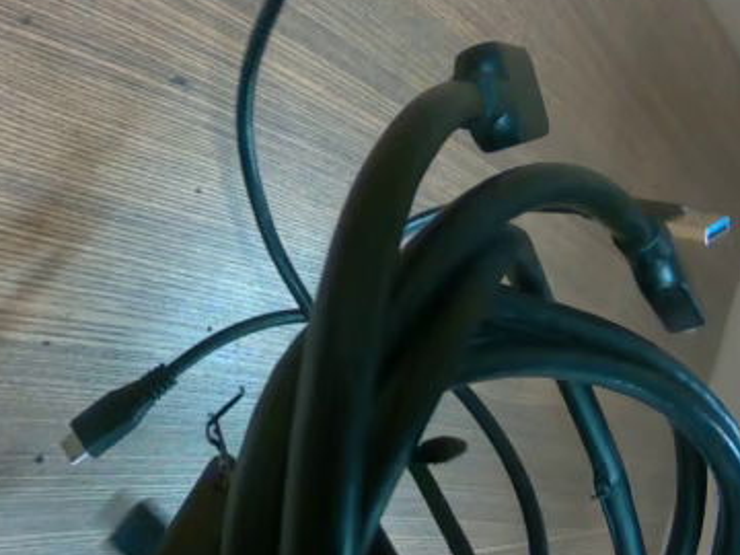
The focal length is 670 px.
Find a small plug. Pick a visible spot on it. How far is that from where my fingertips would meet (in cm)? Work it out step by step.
Where the fingertips would meet: pixel (274, 494), depth ~ 9.5 cm
Small plug: pixel (107, 420), depth ~ 27.9 cm
Forward = object depth - fingertip depth = 27.9 - 9.5 = 18.4 cm
Right of the fingertips ~ -7.1 cm
Down from the fingertips ~ 3.4 cm
Straight-line distance = sqrt(forward**2 + right**2 + down**2) = sqrt(18.4**2 + (-7.1)**2 + 3.4**2) = 20.0 cm
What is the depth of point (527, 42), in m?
0.428
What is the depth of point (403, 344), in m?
0.076
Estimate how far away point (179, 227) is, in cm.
28.6
